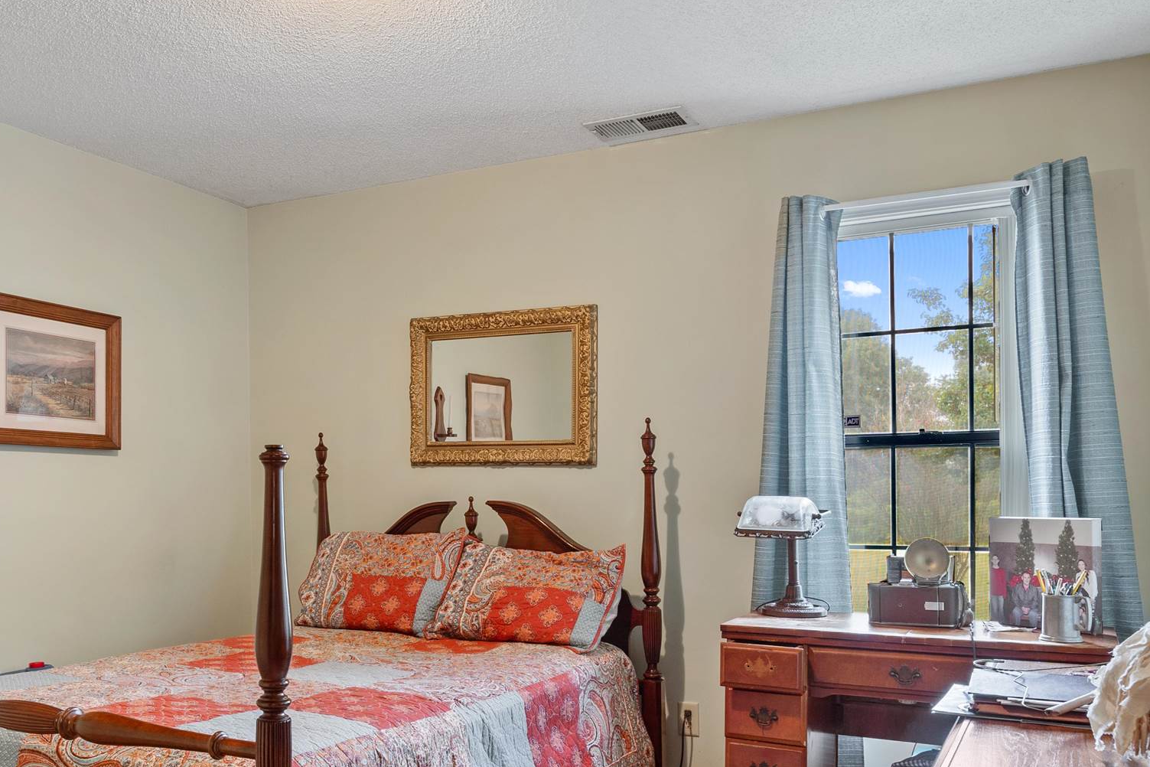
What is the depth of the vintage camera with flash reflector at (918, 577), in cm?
331.1
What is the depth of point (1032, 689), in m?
1.83
